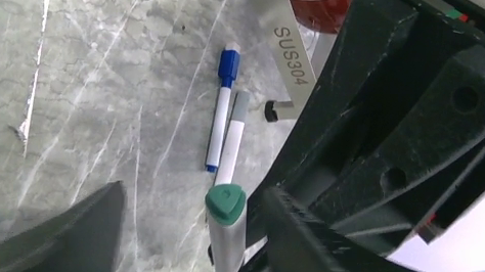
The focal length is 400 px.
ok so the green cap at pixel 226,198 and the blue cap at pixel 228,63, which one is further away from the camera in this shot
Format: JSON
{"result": "blue cap"}
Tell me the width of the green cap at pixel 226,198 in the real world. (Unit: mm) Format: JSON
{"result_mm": 12}
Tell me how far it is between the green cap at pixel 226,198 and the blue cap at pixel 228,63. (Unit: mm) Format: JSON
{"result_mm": 230}
